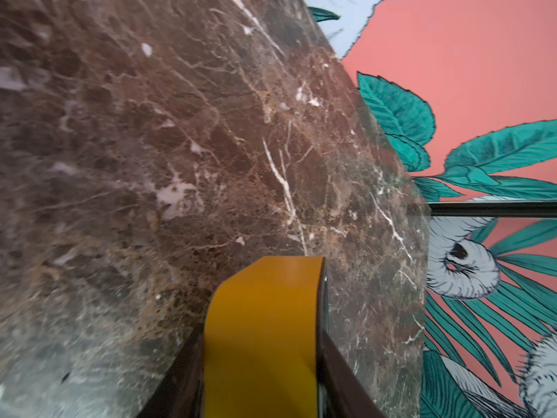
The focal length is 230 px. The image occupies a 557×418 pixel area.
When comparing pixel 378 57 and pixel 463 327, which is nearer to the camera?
pixel 378 57

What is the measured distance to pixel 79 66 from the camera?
0.360 ft

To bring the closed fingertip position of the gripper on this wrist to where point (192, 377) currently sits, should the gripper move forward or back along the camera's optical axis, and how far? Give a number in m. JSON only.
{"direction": "back", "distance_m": 0.026}

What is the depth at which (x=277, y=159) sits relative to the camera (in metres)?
0.22

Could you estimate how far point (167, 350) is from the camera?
0.14 metres

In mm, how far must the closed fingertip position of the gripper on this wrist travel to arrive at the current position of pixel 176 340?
84

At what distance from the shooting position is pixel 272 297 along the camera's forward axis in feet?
0.29

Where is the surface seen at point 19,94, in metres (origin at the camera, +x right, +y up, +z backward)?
(-0.116, 0.048, -0.094)

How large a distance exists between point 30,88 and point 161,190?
7.3cm

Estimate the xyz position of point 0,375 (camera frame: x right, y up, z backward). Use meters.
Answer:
(-0.118, -0.066, -0.091)

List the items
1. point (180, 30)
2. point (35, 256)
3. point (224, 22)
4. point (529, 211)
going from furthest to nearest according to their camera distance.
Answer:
point (529, 211) → point (224, 22) → point (180, 30) → point (35, 256)

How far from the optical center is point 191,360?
0.239ft

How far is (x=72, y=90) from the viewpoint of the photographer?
108 mm

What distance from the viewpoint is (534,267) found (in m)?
0.62

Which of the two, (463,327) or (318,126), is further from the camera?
(463,327)

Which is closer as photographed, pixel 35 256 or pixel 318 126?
pixel 35 256

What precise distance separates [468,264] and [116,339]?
32.68 inches

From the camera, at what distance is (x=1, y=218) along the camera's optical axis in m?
0.09

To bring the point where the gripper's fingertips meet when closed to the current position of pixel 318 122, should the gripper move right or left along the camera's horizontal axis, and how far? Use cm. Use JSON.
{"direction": "right", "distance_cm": 5.3}

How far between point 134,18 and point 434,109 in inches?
18.37

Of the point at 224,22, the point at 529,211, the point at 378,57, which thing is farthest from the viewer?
the point at 529,211

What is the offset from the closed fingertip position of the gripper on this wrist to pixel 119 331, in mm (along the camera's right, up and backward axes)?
(-80, -15, -28)

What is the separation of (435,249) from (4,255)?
0.88m

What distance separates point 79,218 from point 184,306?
0.08 m

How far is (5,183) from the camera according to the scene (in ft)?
0.30

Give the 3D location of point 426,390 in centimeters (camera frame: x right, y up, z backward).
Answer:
(38.2, -44.1, -65.8)

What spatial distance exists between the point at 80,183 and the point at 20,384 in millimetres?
87
